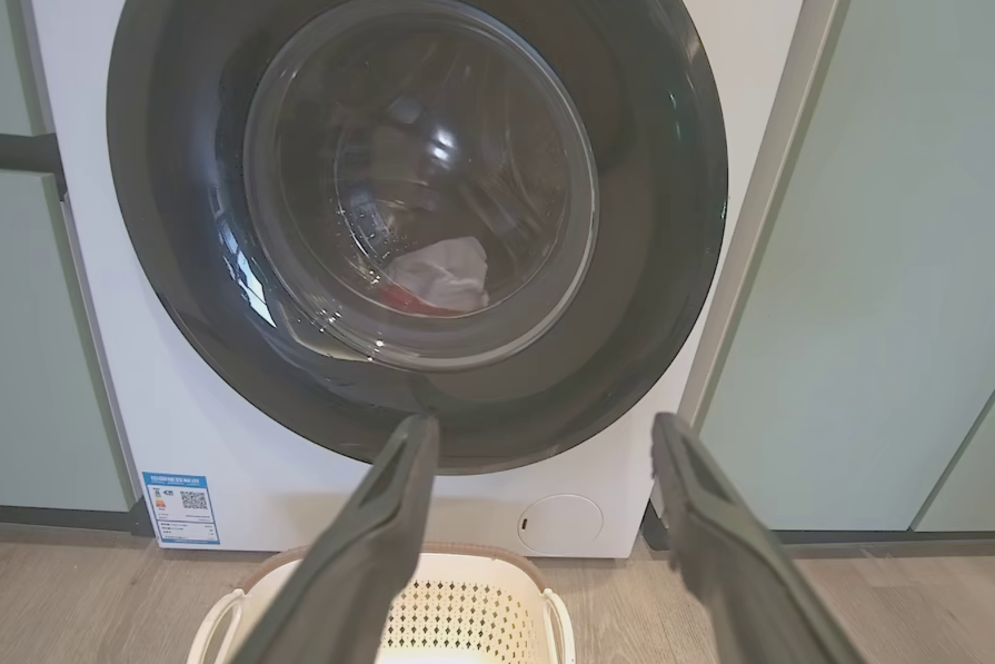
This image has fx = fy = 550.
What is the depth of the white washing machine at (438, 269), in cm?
48.6
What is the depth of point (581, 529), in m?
0.723
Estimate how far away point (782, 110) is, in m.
0.493
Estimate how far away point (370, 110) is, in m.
0.463
